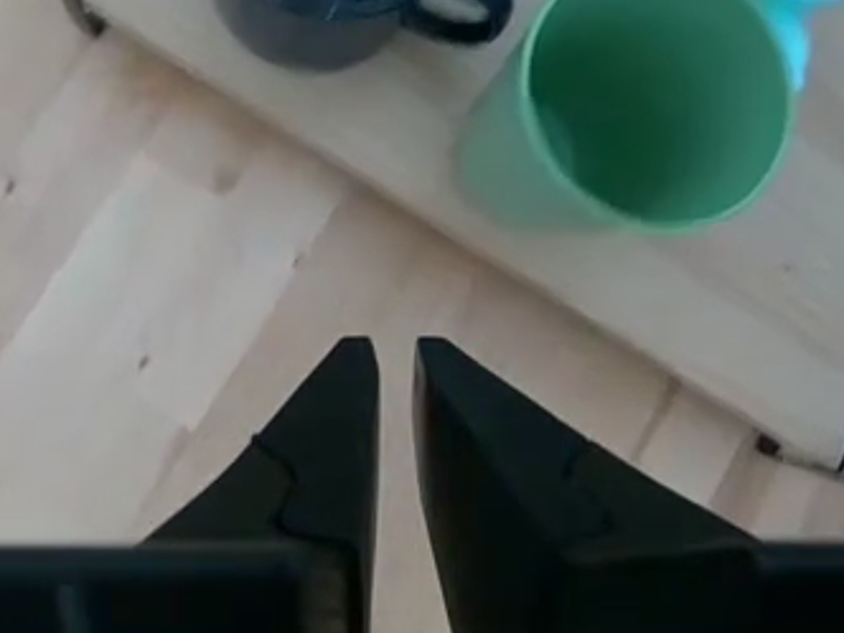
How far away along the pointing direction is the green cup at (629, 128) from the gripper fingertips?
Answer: Ignoring sideways offset, the green cup at (629, 128) is ahead of the fingertips along the gripper's pointing direction by 8.8 inches.
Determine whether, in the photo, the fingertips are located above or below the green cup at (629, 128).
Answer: The fingertips appear below the green cup at (629, 128) in the photo.
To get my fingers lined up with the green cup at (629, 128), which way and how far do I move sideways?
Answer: The arm's lateral step to align the jaws with the green cup at (629, 128) is 4.3 inches right.
